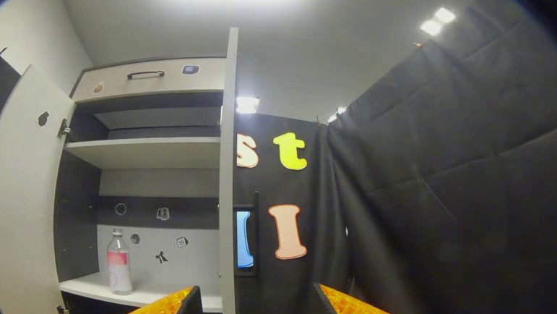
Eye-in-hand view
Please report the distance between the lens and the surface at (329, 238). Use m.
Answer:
1.054
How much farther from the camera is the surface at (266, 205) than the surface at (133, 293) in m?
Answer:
0.635
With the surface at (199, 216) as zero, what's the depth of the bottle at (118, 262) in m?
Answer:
-0.372
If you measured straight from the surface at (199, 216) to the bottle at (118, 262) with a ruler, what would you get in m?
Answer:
0.391
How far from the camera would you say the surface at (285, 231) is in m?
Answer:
1.016
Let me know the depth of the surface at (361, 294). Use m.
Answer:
0.853
